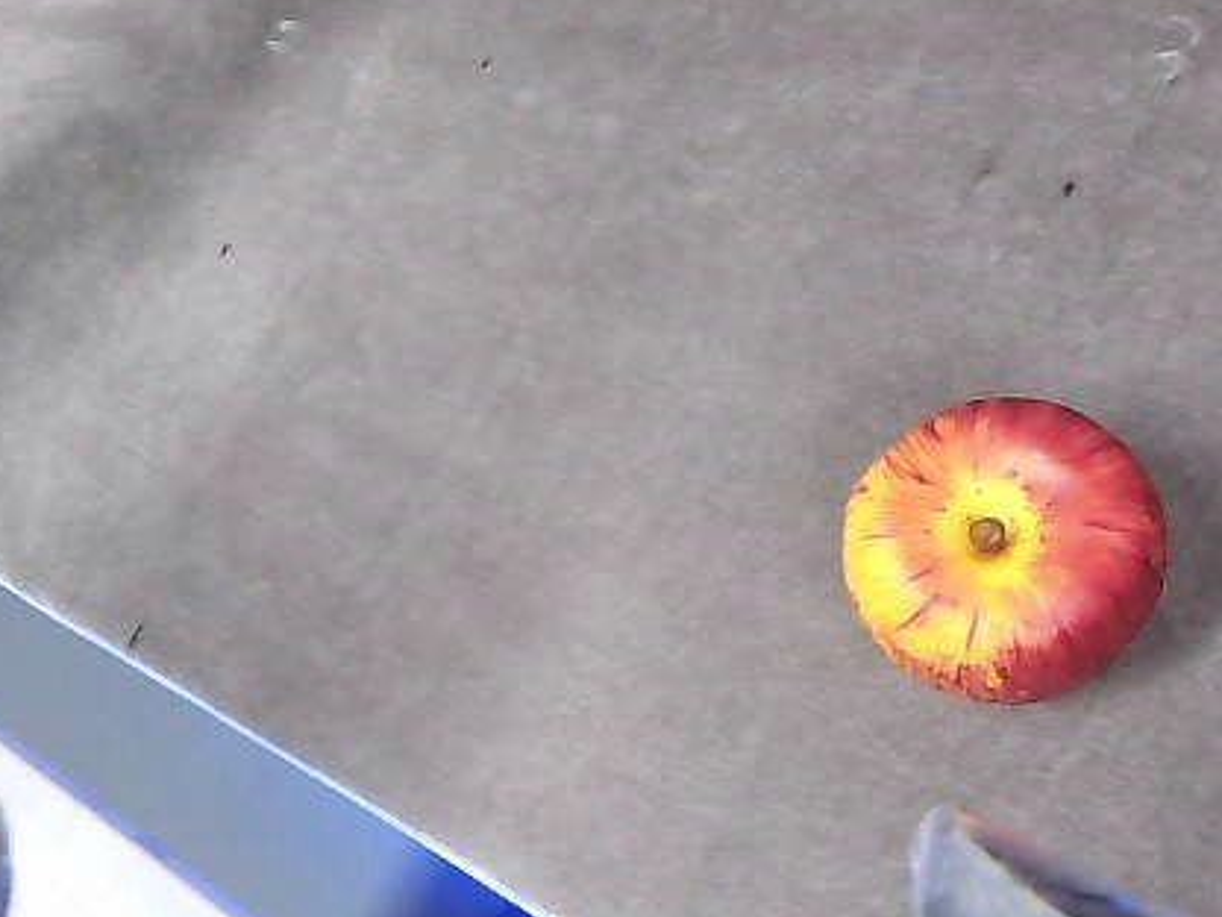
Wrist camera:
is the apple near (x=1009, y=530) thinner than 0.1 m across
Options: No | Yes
Yes
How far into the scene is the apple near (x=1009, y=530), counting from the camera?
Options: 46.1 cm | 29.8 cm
29.8 cm
